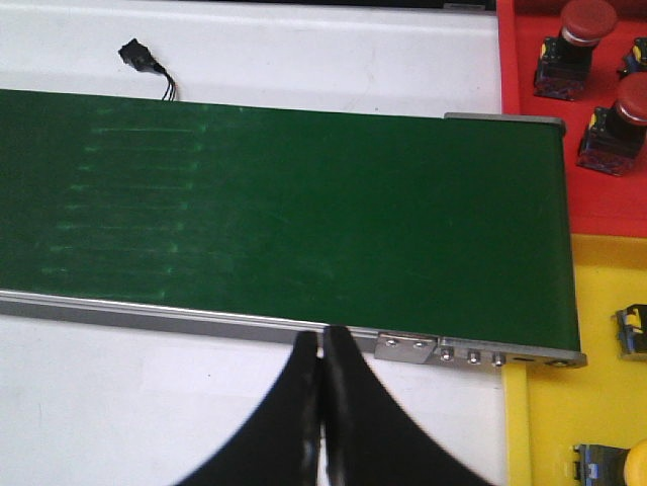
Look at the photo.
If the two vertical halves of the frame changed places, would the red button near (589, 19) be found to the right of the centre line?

No.

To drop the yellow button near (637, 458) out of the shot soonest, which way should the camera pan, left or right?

Left.

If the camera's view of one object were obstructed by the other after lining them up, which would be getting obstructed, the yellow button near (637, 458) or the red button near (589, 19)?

The red button.

